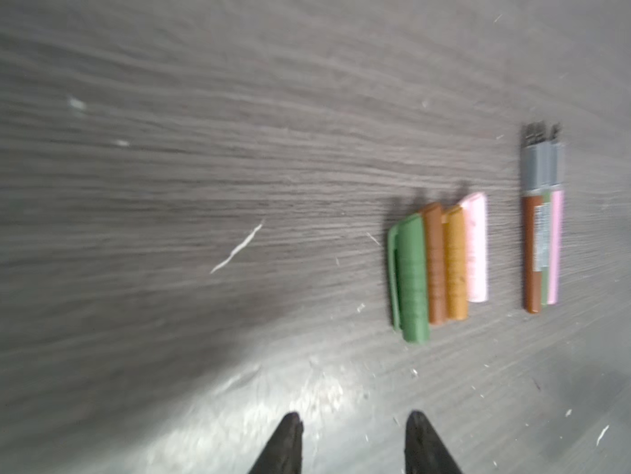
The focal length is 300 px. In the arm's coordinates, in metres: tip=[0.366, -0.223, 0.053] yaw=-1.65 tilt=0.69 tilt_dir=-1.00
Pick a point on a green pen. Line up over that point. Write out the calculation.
Green pen: at (405, 243)
Where the gripper would land: (295, 381)
Error right in the picture: about 0.050 m
Error up in the picture: about 0.054 m
Picture right, in the arm's axes = (cos(yaw), sin(yaw)) = (cos(-1.65), sin(-1.65)) = (-0.079, -0.997)
Picture up, in the arm's axes = (-sin(yaw), cos(yaw)) = (0.997, -0.079)
Move = error right * picture right + error up * picture up = 0.050 * (-0.079, -0.997) + 0.054 * (0.997, -0.079) = (0.050, -0.054) m
New position = tip + move = (0.366, -0.223) + (0.050, -0.054) = (0.416, -0.277) m
Distance to move = sqrt(0.050^2 + (-0.054)^2) = 0.074 m
Already lined up (within 0.02 m)? 0.074 >= 0.02, so no
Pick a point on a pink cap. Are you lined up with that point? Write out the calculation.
Pink cap: at (474, 204)
Where the gripper would land: (295, 381)
Error right in the picture: about 0.101 m
Error up in the picture: about 0.073 m
Picture right, in the arm's axes = (cos(yaw), sin(yaw)) = (cos(-1.65), sin(-1.65)) = (-0.079, -0.997)
Picture up, in the arm's axes = (-sin(yaw), cos(yaw)) = (0.997, -0.079)
Move = error right * picture right + error up * picture up = 0.101 * (-0.079, -0.997) + 0.073 * (0.997, -0.079) = (0.065, -0.106) m
New position = tip + move = (0.366, -0.223) + (0.065, -0.106) = (0.431, -0.329) m
Distance to move = sqrt(0.065^2 + (-0.106)^2) = 0.124 m
Lined up (within 0.02 m)? 0.124 >= 0.02, so no
